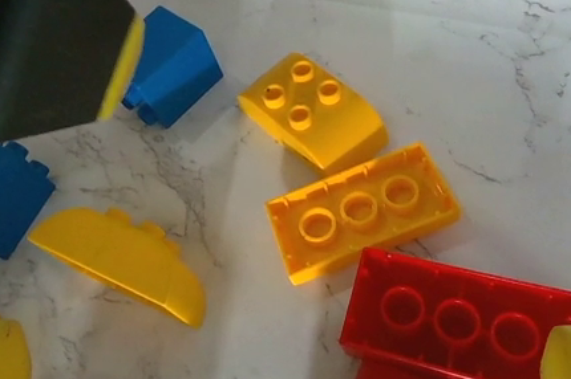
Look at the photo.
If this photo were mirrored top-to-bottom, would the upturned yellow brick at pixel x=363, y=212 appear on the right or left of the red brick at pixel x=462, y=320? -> left
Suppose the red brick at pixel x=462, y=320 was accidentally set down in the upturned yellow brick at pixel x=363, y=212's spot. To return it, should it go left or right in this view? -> right
